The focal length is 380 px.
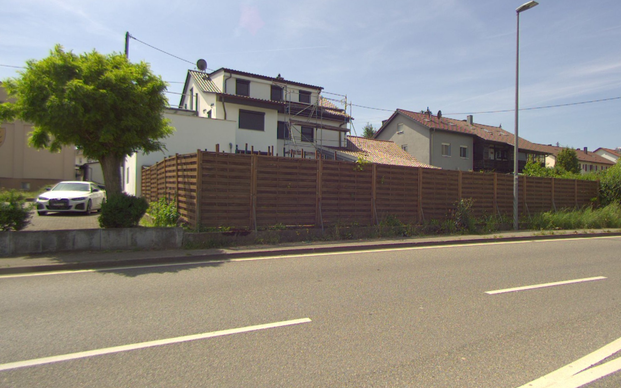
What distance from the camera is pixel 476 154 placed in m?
39.5

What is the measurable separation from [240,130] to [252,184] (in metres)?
15.1

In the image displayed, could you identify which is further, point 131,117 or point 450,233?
point 450,233

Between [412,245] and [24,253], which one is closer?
[24,253]

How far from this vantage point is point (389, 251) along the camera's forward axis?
874cm

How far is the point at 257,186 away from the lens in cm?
977

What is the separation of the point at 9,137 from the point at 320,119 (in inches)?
1502

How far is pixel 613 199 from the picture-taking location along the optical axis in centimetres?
1702

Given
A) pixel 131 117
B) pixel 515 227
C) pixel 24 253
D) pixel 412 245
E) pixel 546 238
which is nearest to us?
pixel 24 253

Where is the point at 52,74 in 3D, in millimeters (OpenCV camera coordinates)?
(-5233, -2327, 7966)

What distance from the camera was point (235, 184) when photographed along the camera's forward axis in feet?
31.1

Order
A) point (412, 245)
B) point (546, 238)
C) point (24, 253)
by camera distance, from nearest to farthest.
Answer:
point (24, 253) → point (412, 245) → point (546, 238)

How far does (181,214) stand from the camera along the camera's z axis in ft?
33.2

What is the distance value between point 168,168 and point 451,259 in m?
8.38

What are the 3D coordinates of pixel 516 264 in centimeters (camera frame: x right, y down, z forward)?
(414, 136, 743)

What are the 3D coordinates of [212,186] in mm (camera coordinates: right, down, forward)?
(-2340, -172, 9261)

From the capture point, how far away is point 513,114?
13.9 m

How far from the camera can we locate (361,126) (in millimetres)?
63967

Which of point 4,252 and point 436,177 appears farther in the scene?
point 436,177

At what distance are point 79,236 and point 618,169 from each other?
831 inches

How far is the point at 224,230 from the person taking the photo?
9107 mm

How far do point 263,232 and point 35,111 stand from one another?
542 cm

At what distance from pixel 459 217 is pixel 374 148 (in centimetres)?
1884
